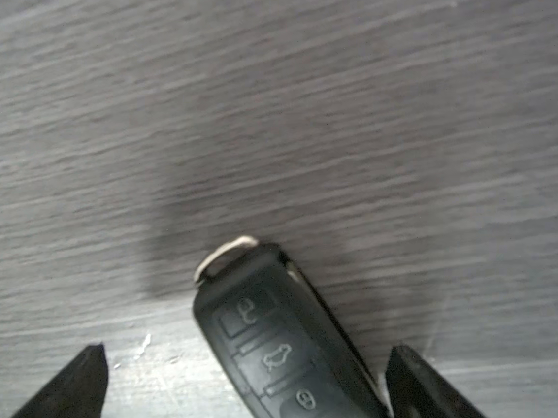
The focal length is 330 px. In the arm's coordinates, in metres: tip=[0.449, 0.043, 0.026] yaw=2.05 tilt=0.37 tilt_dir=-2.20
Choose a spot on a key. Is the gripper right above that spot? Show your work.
Key: pixel (279, 361)
Where the gripper would land: (259, 360)
Offset right in the image ≈ 0.006 m
Offset up in the image ≈ 0.003 m
Image right, in the arm's axes = (cos(yaw), sin(yaw)) = (cos(2.05), sin(2.05)) = (-0.461, 0.887)
Image up, in the arm's axes = (-sin(yaw), cos(yaw)) = (-0.887, -0.461)
Move = offset right * image right + offset up * image up = 0.006 * (-0.461, 0.887) + 0.003 * (-0.887, -0.461) = (-0.005, 0.004) m
Goal = tip + move = (0.449, 0.043) + (-0.005, 0.004) = (0.444, 0.047) m
Distance to move = sqrt((-0.005)^2 + 0.004^2) = 0.006 m
Lined up (within 0.02 m)? 0.006 < 0.02, so yes
